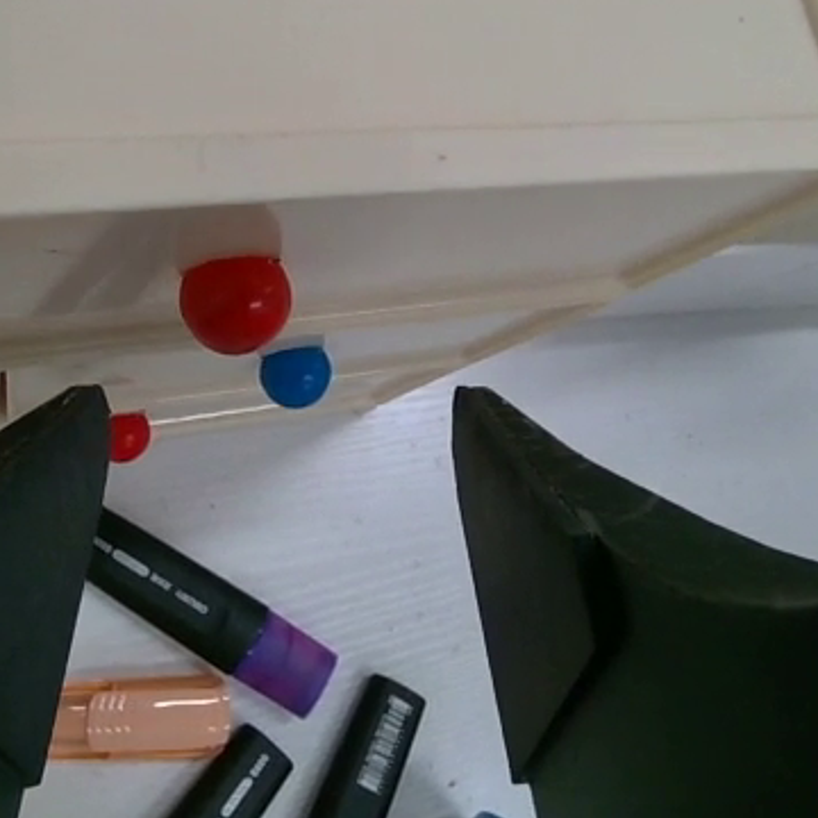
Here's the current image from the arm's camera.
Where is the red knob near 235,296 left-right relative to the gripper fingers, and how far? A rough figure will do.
6 mm left

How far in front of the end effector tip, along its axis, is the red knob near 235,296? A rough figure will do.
12 mm

